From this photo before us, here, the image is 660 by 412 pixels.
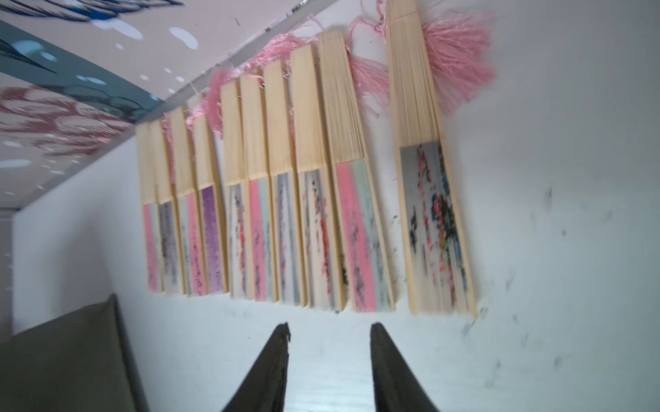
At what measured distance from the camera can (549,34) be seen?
13.7 centimetres

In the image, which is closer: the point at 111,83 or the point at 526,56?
the point at 526,56

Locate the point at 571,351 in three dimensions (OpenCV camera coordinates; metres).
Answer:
(0.134, 0.076, 0.128)

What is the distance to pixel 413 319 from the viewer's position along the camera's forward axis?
0.534 ft

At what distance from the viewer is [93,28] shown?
23.5cm

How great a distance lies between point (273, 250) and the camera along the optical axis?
0.668ft

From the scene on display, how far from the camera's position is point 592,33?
0.129 m

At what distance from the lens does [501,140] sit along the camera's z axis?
0.477 feet

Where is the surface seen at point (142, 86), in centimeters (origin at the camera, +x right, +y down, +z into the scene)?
(-24.7, -14.6, 30.7)

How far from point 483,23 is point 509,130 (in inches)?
2.73

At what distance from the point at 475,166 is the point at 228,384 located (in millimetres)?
287

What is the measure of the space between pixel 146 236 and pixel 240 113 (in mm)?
194

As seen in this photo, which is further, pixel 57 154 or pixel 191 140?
pixel 57 154

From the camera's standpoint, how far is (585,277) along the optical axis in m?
0.126

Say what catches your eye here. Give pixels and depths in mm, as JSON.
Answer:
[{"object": "fans", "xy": [285, 214], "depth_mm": 200}]

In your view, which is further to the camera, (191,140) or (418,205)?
(191,140)

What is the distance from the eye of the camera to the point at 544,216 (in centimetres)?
13.4

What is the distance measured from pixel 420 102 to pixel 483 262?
105 millimetres
